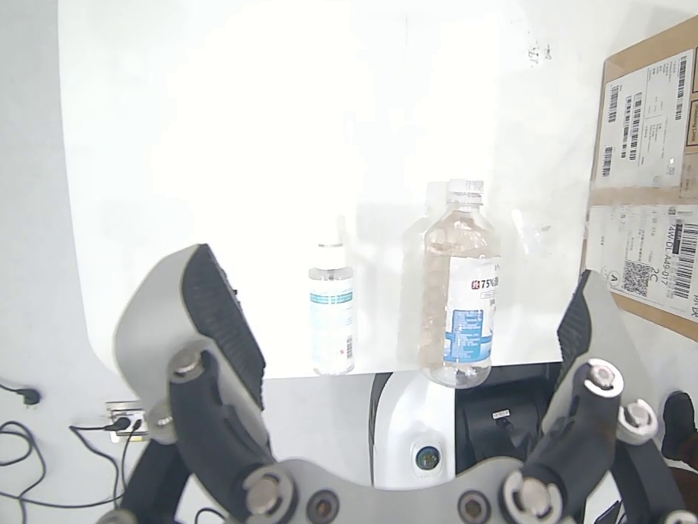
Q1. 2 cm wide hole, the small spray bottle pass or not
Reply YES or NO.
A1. NO.

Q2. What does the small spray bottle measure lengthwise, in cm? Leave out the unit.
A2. 13.0

